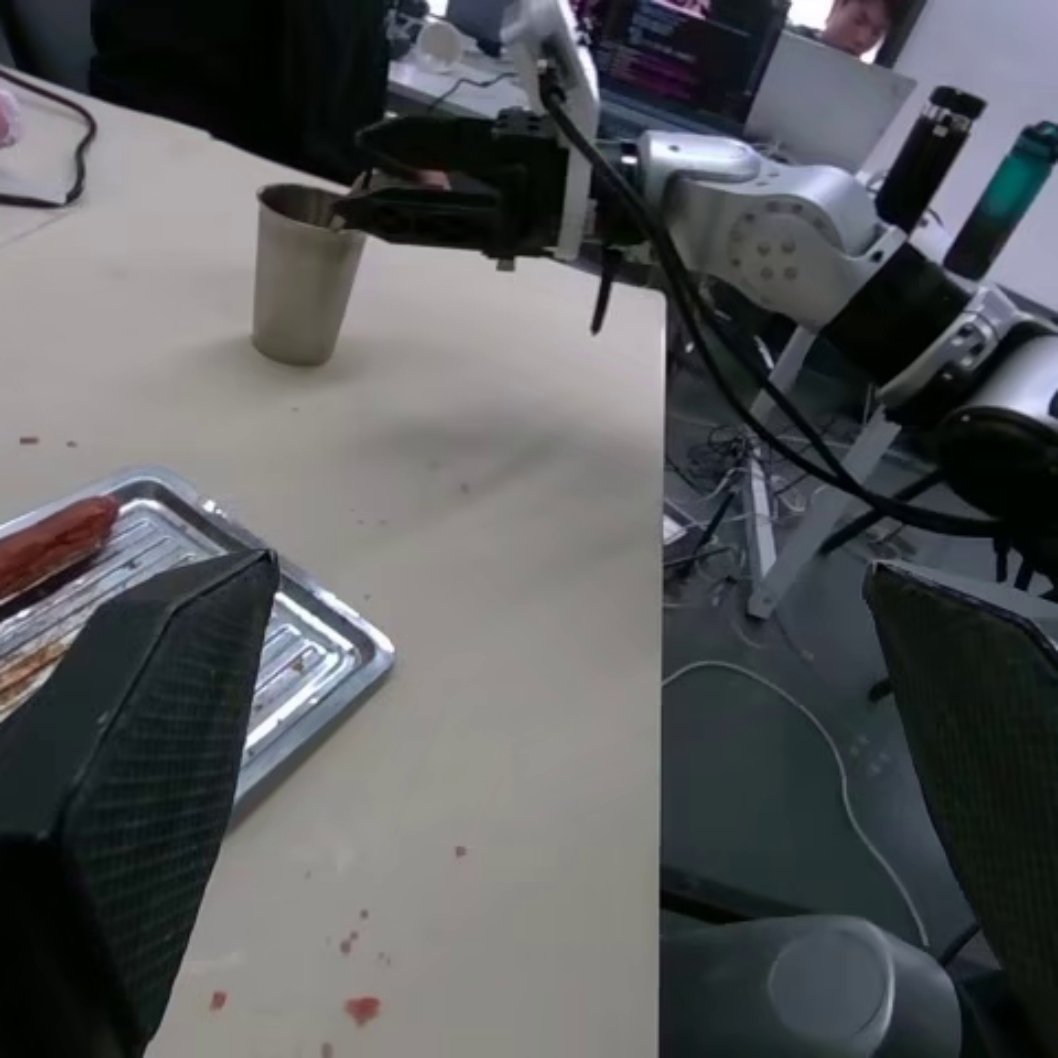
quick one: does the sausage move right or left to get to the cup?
right
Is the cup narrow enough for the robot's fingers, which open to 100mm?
yes
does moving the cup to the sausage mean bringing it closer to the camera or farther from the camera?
closer
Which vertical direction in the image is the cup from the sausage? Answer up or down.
up
